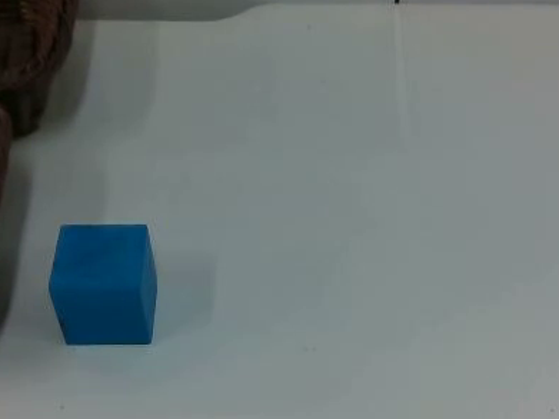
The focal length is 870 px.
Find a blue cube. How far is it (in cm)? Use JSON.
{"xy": [103, 272], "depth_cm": 46.8}
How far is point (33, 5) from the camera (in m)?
0.68
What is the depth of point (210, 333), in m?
0.51
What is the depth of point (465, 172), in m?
0.59
